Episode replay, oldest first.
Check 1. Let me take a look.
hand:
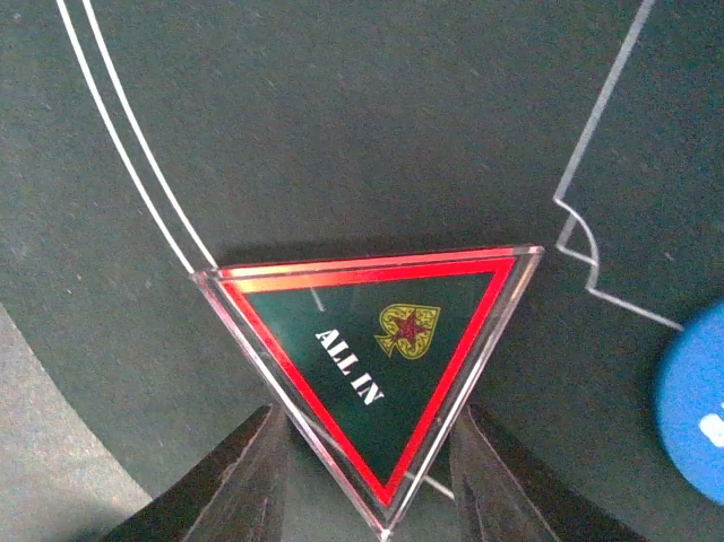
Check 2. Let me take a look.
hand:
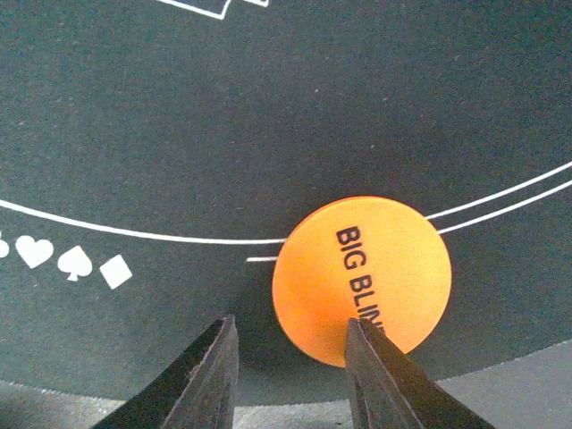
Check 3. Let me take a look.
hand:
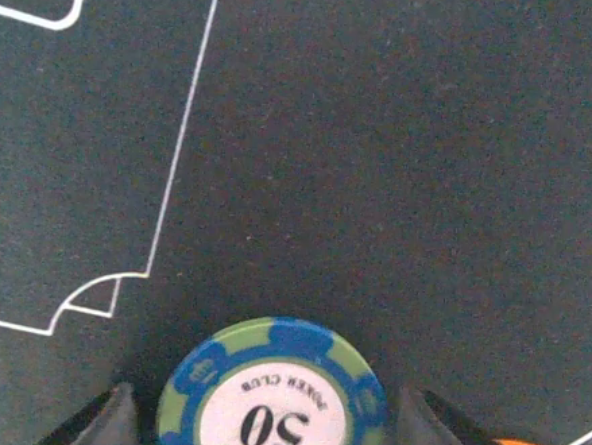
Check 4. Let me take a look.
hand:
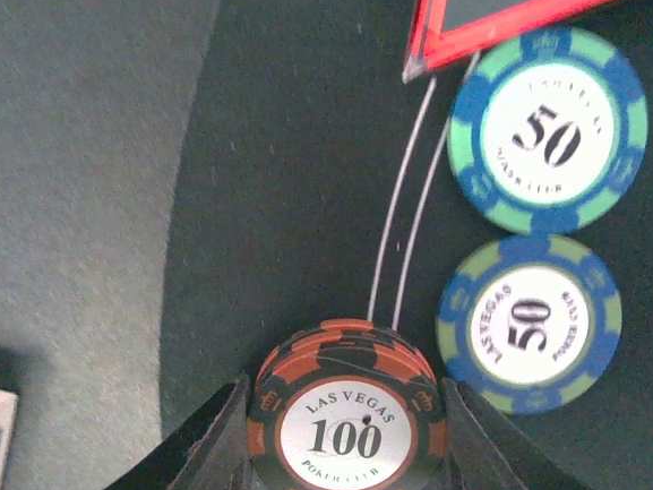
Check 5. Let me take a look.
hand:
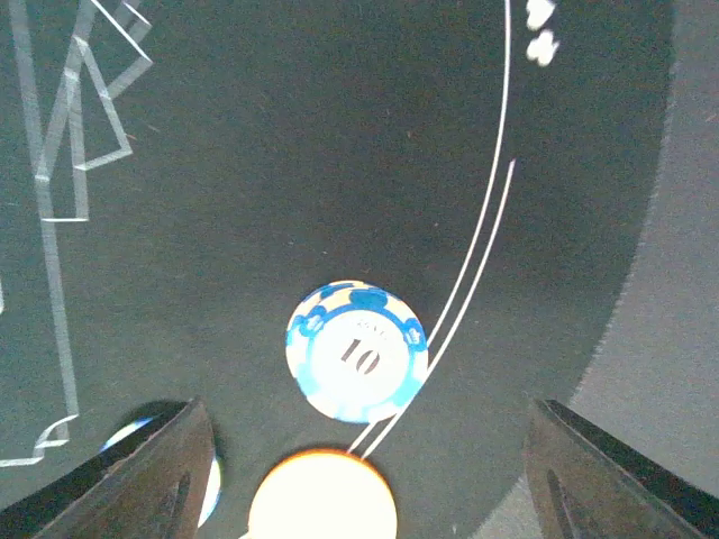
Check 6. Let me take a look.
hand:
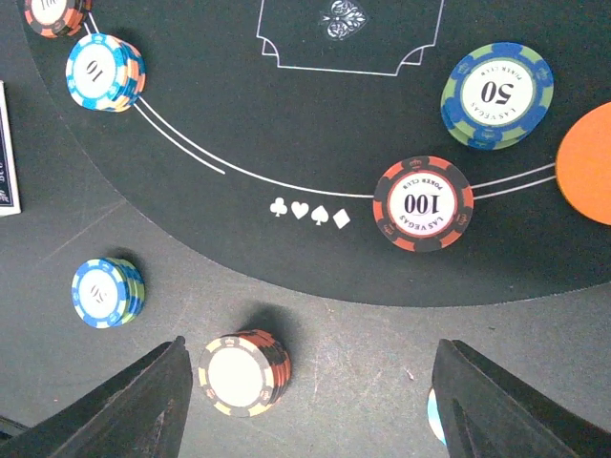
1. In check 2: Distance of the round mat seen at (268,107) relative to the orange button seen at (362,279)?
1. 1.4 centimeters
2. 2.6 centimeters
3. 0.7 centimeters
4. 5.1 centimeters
4. 5.1 centimeters
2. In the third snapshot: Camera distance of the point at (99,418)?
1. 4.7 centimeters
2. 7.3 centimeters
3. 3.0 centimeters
2. 7.3 centimeters
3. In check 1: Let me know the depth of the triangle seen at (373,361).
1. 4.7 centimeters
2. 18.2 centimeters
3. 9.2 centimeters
3. 9.2 centimeters
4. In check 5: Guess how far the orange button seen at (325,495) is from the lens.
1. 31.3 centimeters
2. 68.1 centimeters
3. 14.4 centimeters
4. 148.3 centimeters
3. 14.4 centimeters
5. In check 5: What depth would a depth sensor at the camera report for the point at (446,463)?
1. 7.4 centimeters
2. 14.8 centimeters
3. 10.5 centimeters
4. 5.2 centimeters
2. 14.8 centimeters
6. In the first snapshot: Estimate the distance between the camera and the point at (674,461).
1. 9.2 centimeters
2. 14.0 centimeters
1. 9.2 centimeters
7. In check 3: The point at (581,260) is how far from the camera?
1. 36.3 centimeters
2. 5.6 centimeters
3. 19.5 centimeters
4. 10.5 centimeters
4. 10.5 centimeters
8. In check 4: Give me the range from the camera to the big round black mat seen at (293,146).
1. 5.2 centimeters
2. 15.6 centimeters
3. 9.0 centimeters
3. 9.0 centimeters
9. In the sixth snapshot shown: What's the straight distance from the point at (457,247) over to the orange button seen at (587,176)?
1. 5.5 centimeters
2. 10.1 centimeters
1. 5.5 centimeters
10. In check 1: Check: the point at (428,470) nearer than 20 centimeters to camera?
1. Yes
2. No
1. Yes
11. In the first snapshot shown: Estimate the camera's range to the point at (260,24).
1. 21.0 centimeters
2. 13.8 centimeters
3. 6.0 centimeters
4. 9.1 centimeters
4. 9.1 centimeters
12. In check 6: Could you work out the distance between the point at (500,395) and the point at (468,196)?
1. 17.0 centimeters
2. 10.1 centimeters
2. 10.1 centimeters
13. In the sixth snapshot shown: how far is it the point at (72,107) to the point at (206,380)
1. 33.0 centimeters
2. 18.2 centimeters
2. 18.2 centimeters
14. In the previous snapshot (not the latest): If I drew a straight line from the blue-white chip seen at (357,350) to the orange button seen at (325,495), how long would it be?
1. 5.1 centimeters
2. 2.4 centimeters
1. 5.1 centimeters
